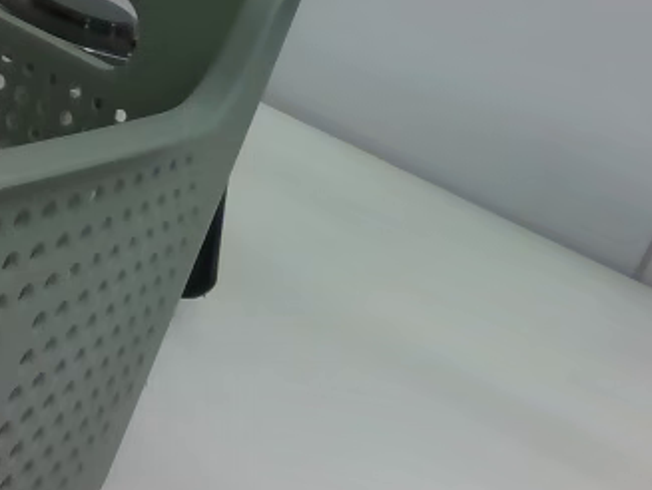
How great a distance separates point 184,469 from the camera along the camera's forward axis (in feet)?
1.454

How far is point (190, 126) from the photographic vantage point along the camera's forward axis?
0.289 m

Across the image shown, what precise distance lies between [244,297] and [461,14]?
38.0 cm

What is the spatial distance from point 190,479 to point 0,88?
156 mm

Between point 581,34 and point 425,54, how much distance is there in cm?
11.4

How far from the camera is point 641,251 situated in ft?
2.890

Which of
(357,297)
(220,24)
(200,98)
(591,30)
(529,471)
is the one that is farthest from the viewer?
(591,30)

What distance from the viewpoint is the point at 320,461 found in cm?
48.5

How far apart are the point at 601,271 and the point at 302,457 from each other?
44.5cm

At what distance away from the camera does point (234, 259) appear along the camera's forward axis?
0.640 m

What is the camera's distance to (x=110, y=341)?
1.073 ft

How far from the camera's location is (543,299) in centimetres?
77.0

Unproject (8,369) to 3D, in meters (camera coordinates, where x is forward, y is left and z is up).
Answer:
(0.272, 0.072, -0.028)

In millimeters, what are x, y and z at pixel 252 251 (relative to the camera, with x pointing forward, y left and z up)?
(659, 40, -4)

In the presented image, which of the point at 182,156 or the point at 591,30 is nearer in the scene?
the point at 182,156

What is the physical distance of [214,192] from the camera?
35.2 cm

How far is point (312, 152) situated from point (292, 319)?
11.87 inches

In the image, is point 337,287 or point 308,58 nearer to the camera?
point 337,287

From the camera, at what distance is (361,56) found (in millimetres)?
932

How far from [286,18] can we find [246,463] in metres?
0.201

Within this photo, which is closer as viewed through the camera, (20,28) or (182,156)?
(182,156)

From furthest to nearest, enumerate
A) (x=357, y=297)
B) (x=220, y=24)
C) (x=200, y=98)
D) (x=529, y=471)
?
(x=357, y=297) → (x=529, y=471) → (x=220, y=24) → (x=200, y=98)

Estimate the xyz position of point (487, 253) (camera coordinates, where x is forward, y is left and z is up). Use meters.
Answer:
(0.815, -0.107, -0.006)
